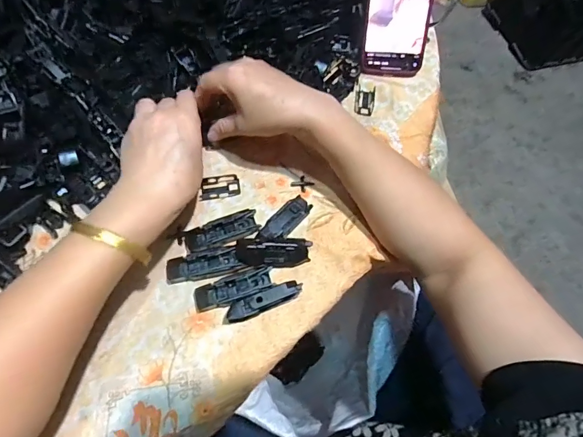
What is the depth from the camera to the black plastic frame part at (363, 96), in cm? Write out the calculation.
Opposite edges: (368, 82), (366, 116)
True span parallel to the image plane: about 4.2 cm
Span in the image = sqrt((368 - 366)^2 + (116 - 82)^2) = 34 px
Focal length: about 380 px
Depth = focal length * true span / span in the image = 380 * 4.2 / 34 = 46.9 cm
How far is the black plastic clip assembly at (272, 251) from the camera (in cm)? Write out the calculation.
Opposite edges: (234, 253), (309, 253)
True span parallel to the image plane: about 6.7 cm
Span in the image = 309 - 234 = 75 px
Depth = focal length * true span / span in the image = 380 * 6.7 / 75 = 33.9 cm
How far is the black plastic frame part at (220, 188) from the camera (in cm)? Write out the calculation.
Opposite edges: (199, 191), (240, 184)
True span parallel to the image plane: about 4.1 cm
Span in the image = sqrt((240 - 199)^2 + (191 - 184)^2) = 42 px
Depth = focal length * true span / span in the image = 380 * 4.1 / 42 = 37.1 cm
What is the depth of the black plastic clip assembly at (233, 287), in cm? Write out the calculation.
Opposite edges: (194, 303), (269, 275)
True span parallel to the image plane: about 6.9 cm
Span in the image = sqrt((269 - 194)^2 + (303 - 275)^2) = 80 px
Depth = focal length * true span / span in the image = 380 * 6.9 / 80 = 32.8 cm
